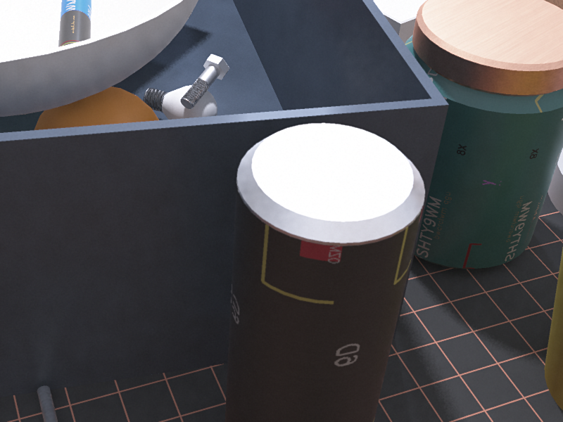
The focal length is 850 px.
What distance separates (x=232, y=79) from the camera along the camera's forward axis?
52.2 cm

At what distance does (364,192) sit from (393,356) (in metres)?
0.15

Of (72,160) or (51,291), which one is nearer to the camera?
(72,160)

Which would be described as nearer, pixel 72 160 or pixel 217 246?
pixel 72 160

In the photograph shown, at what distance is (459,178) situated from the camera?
1.213 ft

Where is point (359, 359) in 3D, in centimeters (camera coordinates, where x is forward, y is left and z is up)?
(25.4, -2.3, -4.4)

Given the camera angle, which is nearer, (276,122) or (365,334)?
(365,334)

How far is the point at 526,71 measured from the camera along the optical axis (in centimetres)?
33.7

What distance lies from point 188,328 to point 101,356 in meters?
0.04

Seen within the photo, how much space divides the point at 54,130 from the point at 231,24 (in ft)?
1.08

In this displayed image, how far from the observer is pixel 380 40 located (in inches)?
13.34

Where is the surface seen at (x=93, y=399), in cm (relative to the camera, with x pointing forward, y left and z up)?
(33.5, 7.4, -7.4)

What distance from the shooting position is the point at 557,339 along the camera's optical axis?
0.34 meters

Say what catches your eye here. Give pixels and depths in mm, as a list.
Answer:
- jar (490, 125): 350 mm
- bolt (205, 80): 452 mm

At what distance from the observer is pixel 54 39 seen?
0.41 meters

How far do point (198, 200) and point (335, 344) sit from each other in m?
0.08

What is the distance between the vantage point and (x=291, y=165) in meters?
0.24

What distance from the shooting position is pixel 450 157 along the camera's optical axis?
0.36m
